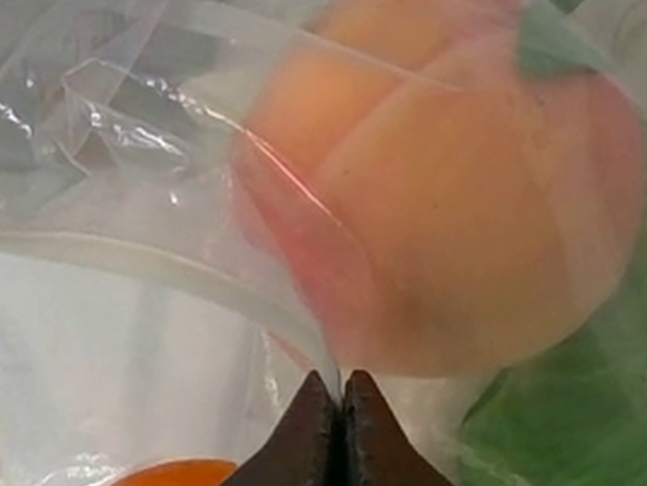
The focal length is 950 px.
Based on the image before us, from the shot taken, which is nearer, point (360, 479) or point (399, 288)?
point (360, 479)

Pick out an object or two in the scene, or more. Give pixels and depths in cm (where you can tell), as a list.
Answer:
- clear zip-top bag (117, 102)
- zipper strip (92, 240)
- peach-coloured fruit (452, 201): 23.1 cm

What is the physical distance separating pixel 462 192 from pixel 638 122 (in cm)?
6.9

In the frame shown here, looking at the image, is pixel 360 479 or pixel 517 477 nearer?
pixel 360 479

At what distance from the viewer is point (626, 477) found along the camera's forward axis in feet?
0.833

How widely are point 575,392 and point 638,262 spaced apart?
4.2cm

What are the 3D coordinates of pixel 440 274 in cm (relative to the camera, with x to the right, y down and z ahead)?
(2.9, 0.7, 23.0)

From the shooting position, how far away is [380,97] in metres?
0.232

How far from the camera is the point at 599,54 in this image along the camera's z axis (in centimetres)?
27.0

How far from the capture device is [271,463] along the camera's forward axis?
0.108 meters

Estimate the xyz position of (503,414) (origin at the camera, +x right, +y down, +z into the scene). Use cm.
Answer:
(5.1, 4.8, 26.1)

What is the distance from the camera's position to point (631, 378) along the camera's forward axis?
259 mm

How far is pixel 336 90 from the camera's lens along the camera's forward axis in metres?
0.233

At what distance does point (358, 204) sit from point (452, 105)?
0.123 ft

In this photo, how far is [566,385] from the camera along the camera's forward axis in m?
0.259

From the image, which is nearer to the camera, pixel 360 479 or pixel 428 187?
pixel 360 479

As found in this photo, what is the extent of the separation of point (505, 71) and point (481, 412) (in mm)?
94

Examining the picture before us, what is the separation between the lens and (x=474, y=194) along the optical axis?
0.234 m
